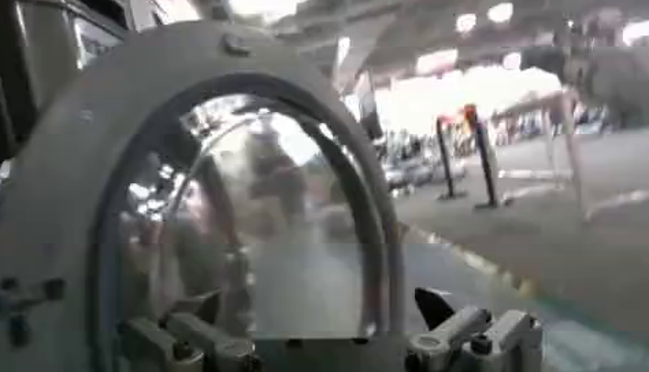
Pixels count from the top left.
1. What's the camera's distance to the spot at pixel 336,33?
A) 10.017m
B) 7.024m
B) 7.024m
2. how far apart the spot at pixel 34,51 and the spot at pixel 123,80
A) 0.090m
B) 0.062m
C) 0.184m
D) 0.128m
D) 0.128m
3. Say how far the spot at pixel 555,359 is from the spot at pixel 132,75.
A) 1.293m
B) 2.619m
A) 1.293m
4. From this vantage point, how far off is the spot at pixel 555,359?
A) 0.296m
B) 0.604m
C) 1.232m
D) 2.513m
C) 1.232m
